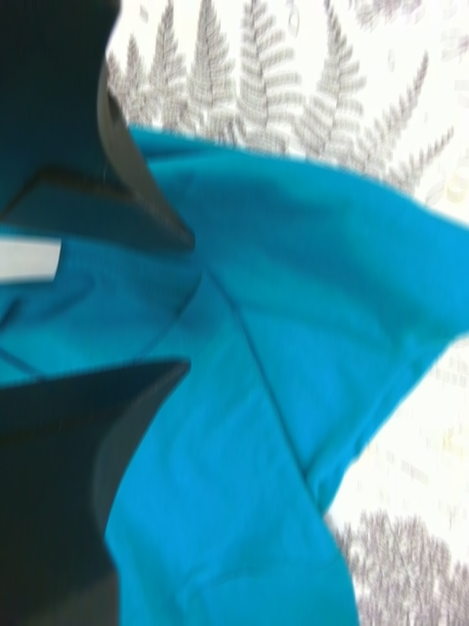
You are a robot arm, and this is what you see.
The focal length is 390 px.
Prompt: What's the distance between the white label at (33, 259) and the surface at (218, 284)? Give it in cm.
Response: 8.7

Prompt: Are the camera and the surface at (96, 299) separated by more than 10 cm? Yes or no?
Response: Yes.

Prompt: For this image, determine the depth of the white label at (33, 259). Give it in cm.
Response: 17.7

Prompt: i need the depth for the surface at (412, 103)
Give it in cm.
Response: 14.0

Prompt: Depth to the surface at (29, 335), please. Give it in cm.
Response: 20.3

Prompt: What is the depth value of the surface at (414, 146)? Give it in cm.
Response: 14.2

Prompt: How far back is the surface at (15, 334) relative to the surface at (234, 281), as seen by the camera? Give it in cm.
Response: 4.1

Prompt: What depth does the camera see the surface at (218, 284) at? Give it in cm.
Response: 16.8

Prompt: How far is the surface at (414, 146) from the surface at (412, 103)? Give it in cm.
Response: 1.5

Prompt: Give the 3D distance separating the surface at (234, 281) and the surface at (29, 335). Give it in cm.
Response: 11.8

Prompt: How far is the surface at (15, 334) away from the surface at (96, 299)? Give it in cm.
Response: 5.6

